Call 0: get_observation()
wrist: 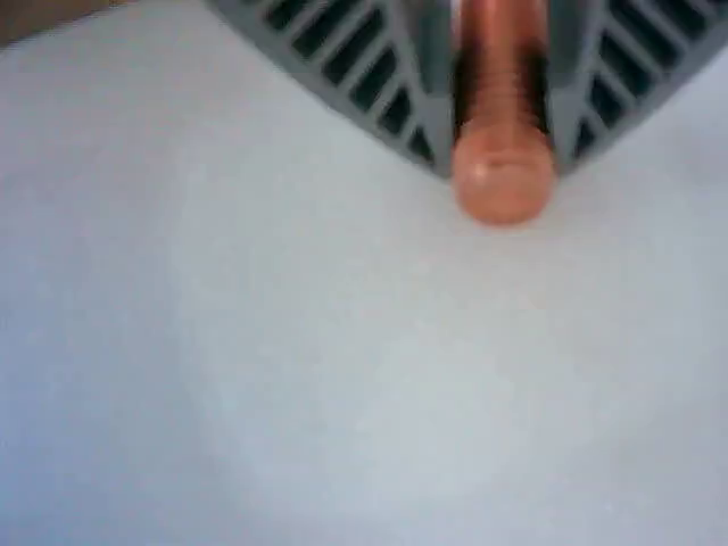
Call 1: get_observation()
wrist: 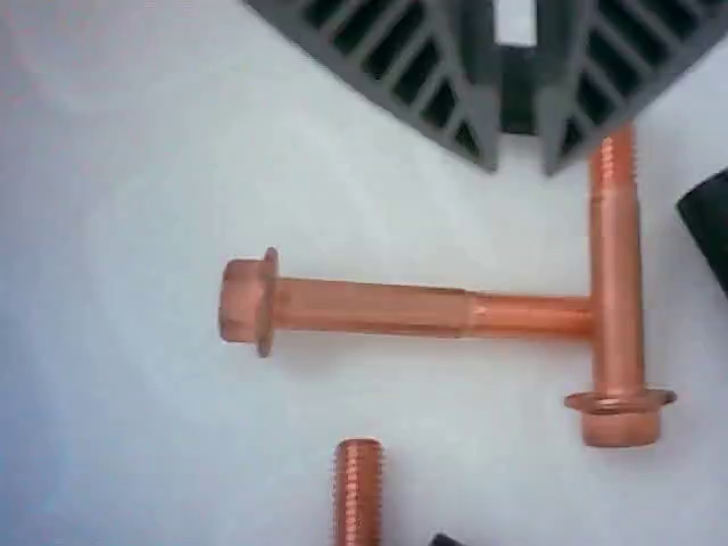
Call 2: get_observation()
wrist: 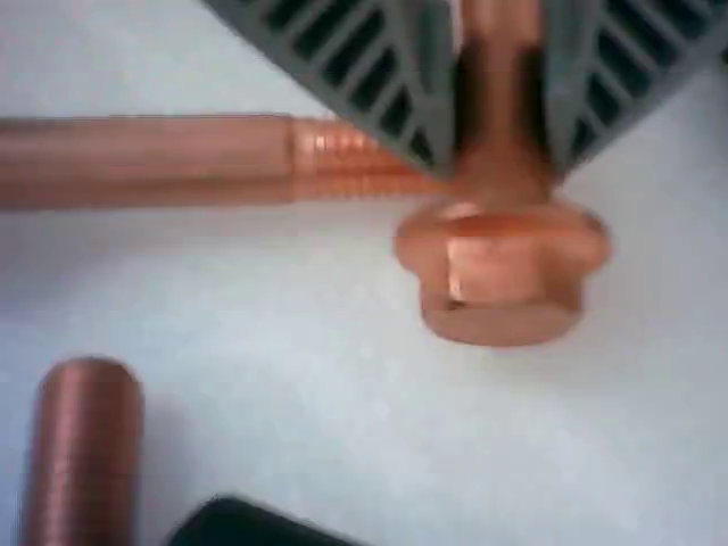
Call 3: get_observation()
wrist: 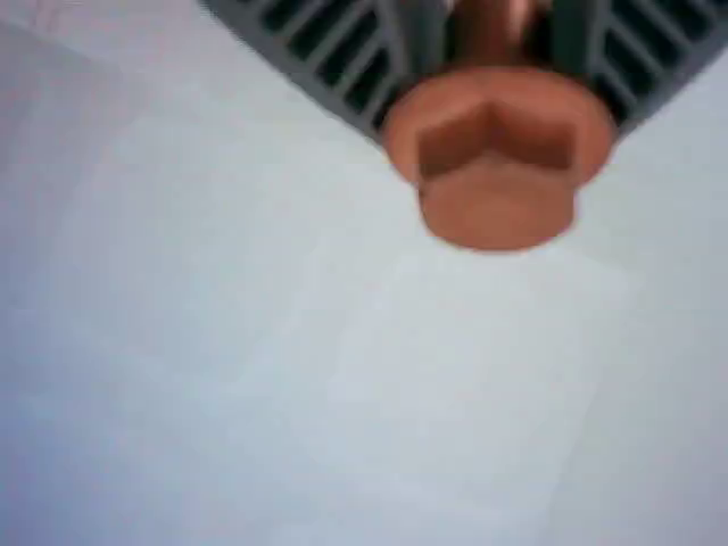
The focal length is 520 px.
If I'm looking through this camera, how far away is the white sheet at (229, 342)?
roughly 26.2 cm

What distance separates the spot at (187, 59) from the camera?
roughly 25.1 cm

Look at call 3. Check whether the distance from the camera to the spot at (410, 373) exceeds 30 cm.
no

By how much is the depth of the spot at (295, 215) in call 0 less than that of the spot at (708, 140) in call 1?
7.1 cm

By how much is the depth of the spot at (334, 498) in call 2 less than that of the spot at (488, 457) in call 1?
4.6 cm

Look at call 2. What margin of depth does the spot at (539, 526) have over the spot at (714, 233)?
roughly 6.0 cm

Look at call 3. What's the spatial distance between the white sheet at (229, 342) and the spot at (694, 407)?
roughly 23.4 cm

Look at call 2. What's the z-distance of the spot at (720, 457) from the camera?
roughly 17.8 cm

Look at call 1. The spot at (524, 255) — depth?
roughly 20.8 cm

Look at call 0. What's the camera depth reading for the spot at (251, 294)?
roughly 13.5 cm

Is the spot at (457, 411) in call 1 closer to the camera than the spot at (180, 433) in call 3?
yes

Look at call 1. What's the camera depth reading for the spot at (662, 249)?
roughly 20.5 cm

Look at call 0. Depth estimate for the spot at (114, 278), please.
roughly 13.5 cm

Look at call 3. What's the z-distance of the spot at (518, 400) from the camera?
roughly 26.0 cm

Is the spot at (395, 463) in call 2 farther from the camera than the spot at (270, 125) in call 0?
yes

